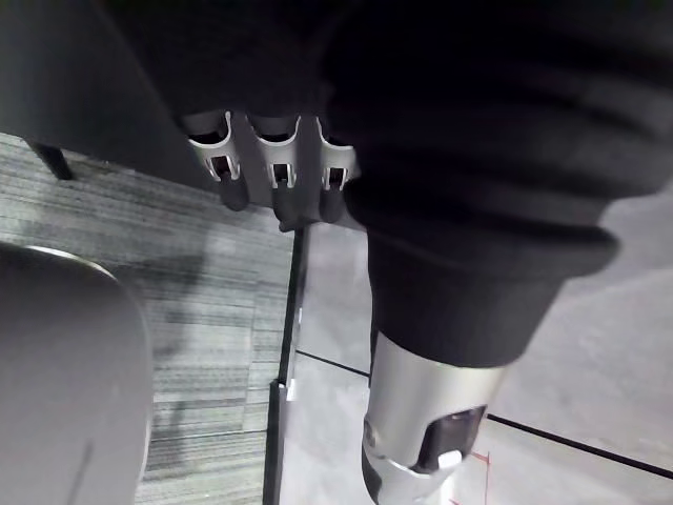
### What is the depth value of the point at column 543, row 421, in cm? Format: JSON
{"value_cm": 33.0}

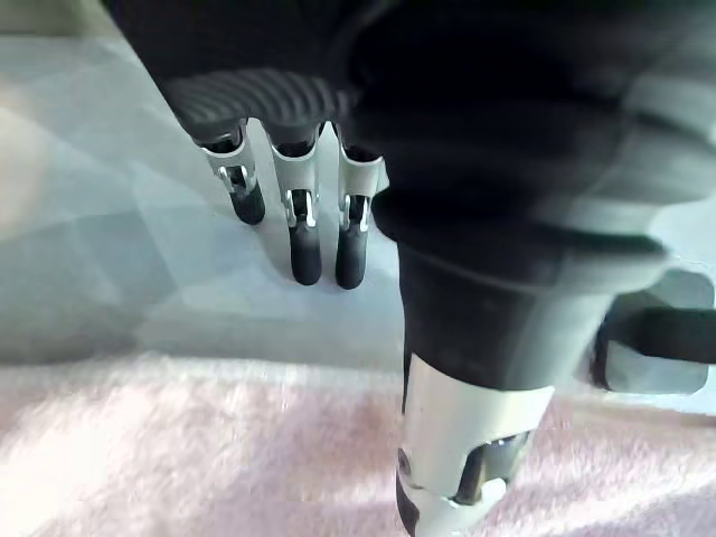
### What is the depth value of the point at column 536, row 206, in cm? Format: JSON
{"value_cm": 4.3}

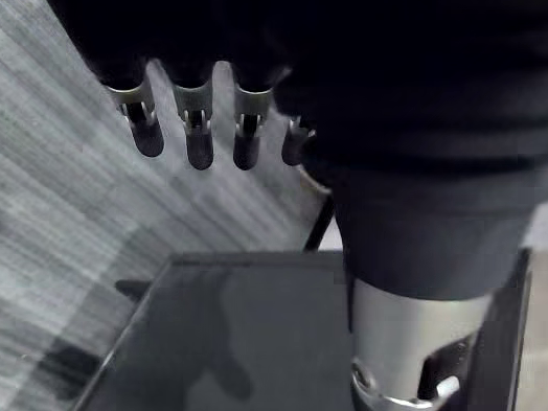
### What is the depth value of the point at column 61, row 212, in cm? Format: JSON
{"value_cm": 52.5}

